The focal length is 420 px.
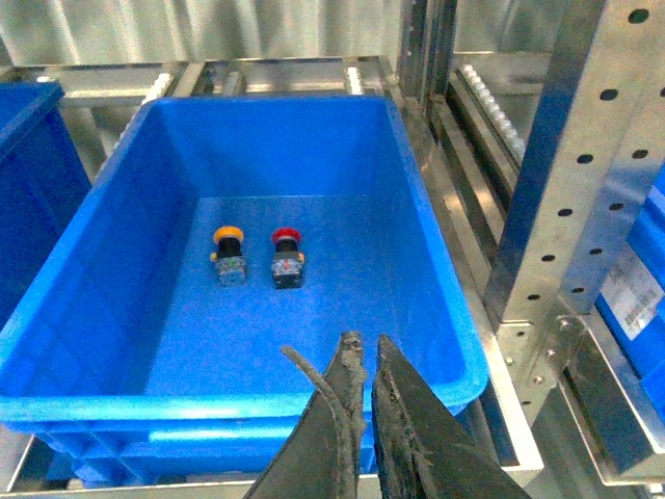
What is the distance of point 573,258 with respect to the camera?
14.80 inches

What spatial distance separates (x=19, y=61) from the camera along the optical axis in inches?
40.88

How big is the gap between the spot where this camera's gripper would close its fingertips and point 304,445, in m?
0.038

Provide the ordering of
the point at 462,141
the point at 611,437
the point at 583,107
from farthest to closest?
the point at 462,141, the point at 611,437, the point at 583,107

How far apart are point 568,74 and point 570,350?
31.6 cm

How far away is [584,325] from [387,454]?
444 millimetres

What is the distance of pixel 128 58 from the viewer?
1.043 meters

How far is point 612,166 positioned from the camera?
12.35 inches

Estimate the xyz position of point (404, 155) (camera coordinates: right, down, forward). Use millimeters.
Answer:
(80, -111, 462)

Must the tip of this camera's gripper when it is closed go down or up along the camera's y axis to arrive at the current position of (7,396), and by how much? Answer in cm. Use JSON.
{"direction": "down", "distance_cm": 6.8}

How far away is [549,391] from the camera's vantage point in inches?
20.45

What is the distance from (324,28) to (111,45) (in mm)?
534

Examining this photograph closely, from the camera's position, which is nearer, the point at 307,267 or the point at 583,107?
the point at 583,107

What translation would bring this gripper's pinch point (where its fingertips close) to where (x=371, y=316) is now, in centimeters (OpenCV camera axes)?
(3.7, 5.0, 38.6)

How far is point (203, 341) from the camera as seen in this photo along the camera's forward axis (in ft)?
1.546

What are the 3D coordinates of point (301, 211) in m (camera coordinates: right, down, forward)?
(-0.048, -0.067, 0.644)

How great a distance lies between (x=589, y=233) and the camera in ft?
1.171

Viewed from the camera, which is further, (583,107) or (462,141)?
(462,141)

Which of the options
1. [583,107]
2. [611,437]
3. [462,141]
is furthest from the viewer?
[462,141]

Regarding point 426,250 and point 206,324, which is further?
point 206,324

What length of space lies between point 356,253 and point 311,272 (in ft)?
0.237

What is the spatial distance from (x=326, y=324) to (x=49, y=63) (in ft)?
3.507

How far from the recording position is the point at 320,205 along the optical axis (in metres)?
0.655

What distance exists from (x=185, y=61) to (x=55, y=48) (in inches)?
13.30

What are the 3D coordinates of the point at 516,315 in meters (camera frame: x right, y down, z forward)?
(0.189, 0.063, 0.423)

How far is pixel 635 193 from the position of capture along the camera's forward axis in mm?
332

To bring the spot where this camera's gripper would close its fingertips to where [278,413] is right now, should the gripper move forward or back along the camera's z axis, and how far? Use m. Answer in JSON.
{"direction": "forward", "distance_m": 0.144}
